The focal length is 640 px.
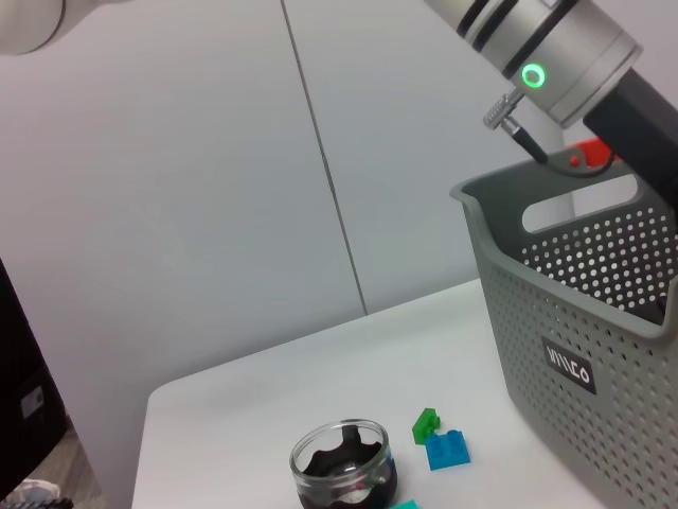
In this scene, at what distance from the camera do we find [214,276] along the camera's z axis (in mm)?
806

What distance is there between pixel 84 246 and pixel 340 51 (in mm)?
384

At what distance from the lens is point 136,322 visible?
0.799m

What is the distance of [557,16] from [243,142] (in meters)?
0.497

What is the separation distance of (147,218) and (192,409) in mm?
233

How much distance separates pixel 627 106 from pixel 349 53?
1.604 feet

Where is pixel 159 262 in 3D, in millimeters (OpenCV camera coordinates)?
(-228, 8, 788)

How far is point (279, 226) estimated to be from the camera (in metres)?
0.810

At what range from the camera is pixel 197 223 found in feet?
2.580

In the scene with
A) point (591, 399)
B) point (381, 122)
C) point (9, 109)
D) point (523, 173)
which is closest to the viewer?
point (591, 399)

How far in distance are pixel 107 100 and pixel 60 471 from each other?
178.2cm

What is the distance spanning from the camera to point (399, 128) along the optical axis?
81.6cm

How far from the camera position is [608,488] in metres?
0.398

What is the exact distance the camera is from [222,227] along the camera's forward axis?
31.26 inches

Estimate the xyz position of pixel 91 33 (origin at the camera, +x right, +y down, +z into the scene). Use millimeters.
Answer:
(-278, -244, 710)

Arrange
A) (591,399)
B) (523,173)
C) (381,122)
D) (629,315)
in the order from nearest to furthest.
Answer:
(629,315) < (591,399) < (523,173) < (381,122)

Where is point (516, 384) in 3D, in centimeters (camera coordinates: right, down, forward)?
(13.5, 10.2, 51.1)

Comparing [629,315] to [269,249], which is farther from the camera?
[269,249]

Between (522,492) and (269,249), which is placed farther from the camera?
(269,249)

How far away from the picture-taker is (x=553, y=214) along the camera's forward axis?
901 millimetres

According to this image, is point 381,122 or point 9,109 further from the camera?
point 381,122

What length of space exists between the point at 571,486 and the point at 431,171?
0.481 m

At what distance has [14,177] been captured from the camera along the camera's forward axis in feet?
2.402
